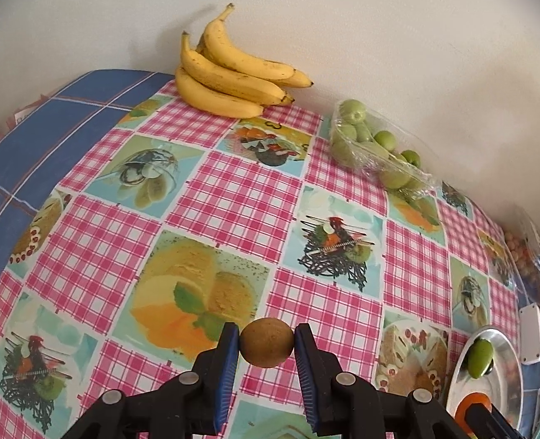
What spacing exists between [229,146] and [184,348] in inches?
9.76

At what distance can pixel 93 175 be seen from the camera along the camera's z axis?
0.261 meters

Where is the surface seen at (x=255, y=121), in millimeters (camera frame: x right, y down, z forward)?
(-22, -156, 385)

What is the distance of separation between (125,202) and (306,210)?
20.4 centimetres

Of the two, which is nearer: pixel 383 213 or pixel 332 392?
pixel 332 392

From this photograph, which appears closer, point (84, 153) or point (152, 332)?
point (152, 332)

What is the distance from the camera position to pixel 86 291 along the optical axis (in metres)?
0.185

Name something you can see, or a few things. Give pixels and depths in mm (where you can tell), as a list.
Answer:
- metal bowl [510,379]
- brown kiwi [266,343]: 103 mm

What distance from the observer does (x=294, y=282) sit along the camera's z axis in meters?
0.239

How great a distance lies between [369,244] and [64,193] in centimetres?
37.4

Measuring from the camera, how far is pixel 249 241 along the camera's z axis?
25.4 centimetres

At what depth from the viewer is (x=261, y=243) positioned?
0.255 metres

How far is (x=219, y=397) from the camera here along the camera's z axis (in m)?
0.060

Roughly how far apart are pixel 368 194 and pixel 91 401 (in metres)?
0.390

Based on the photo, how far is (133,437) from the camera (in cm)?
4.5

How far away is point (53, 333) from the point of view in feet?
0.499

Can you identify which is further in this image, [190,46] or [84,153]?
[190,46]

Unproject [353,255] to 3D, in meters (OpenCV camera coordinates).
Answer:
(0.093, 0.038, 0.275)
